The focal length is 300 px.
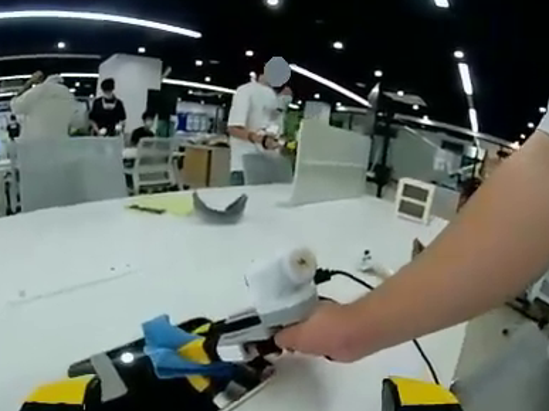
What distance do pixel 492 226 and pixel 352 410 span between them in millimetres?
265

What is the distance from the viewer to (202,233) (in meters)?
0.821

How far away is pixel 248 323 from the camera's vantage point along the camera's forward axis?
1.066 feet

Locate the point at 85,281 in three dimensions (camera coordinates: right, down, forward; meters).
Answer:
(-0.354, 0.135, 0.474)

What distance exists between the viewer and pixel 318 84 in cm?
586.1

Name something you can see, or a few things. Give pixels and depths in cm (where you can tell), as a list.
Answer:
- blue cleaning cloth [166,346]: 32.9 cm
- black cable [339,274]

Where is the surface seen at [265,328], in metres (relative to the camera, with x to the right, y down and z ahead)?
(-0.007, 0.128, 0.297)

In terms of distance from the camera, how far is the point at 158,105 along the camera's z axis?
3726mm

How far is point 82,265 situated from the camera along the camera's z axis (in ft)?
1.727

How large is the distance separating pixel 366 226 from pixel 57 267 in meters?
1.062

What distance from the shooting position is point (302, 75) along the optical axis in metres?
5.779

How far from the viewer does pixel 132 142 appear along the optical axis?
3.611 metres

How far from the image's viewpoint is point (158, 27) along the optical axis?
12.334ft

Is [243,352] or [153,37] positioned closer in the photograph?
[243,352]

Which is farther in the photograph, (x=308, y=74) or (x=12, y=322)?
(x=308, y=74)

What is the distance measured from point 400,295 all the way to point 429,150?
6.203 meters

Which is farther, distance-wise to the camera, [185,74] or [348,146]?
[185,74]

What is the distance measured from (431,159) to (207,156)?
14.056 feet
